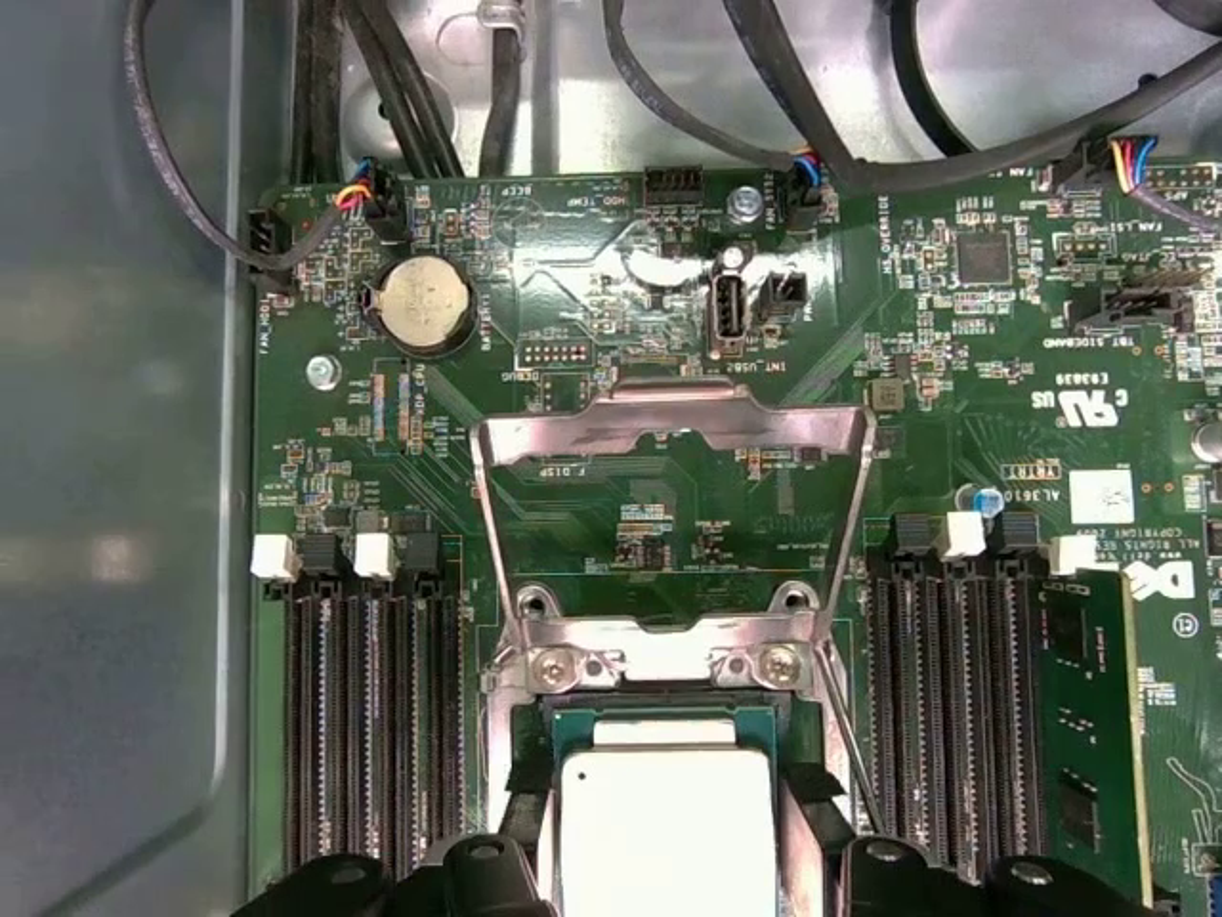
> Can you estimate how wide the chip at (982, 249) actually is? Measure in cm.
1.1
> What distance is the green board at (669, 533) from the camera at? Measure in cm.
16.3
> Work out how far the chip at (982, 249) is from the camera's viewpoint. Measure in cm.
16.5
